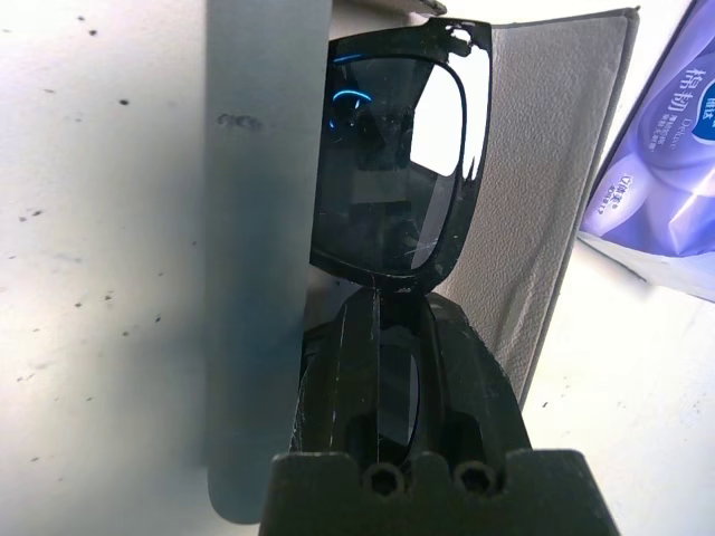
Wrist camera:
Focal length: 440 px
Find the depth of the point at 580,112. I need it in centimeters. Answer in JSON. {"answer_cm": 10.7}
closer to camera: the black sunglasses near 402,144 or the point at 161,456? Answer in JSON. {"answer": "black sunglasses near 402,144"}
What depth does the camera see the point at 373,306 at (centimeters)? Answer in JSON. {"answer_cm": 11.1}
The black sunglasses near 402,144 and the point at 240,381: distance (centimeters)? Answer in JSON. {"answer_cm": 7.2}
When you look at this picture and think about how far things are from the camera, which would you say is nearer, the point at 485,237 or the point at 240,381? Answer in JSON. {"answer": "point at 240,381"}
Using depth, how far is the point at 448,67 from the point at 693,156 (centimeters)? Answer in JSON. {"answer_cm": 12.7}
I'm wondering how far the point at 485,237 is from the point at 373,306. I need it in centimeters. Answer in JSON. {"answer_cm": 4.8}
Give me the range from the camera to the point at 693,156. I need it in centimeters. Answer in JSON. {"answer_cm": 16.5}
